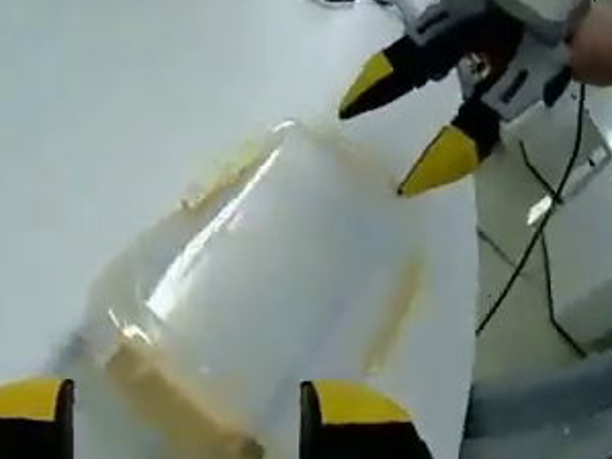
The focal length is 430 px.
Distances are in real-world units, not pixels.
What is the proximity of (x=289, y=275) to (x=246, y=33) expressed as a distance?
28.0cm

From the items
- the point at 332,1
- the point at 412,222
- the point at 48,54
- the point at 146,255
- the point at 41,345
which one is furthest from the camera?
the point at 332,1

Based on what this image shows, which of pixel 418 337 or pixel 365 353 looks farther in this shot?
pixel 418 337

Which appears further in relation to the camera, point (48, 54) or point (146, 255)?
point (48, 54)

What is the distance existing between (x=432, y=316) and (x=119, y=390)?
249mm

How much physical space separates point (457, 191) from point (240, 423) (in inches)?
14.69

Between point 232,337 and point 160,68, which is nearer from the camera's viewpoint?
point 232,337

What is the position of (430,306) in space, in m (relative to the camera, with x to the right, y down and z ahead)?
(0.106, 0.064, 0.349)

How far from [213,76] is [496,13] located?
0.782ft

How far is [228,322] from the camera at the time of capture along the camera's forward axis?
0.784ft

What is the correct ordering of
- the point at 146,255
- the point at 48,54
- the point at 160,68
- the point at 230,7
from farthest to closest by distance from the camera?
1. the point at 230,7
2. the point at 160,68
3. the point at 48,54
4. the point at 146,255

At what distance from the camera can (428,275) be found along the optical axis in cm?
36.8

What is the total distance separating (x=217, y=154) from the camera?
0.997 feet

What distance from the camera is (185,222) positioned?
258 mm

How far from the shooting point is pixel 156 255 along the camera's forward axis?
235 mm

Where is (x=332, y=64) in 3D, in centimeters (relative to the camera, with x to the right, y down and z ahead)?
(3.8, -19.1, 48.8)

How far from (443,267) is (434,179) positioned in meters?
0.180

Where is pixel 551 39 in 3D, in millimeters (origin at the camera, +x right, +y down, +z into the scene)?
(153, -101, 208)

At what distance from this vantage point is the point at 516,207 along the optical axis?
112.63 inches

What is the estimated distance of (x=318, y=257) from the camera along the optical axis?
1.001 ft

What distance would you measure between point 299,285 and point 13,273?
17.3cm

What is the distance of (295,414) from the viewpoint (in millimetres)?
232

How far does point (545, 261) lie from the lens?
2792mm
